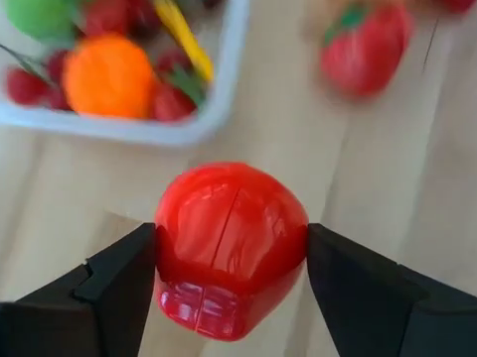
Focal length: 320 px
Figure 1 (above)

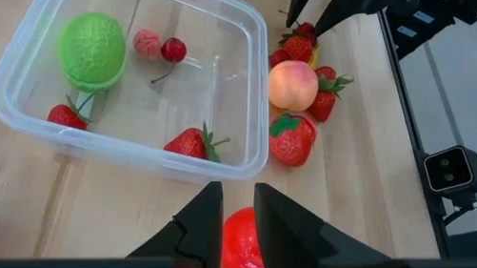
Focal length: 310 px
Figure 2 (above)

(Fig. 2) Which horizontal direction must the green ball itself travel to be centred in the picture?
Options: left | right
right

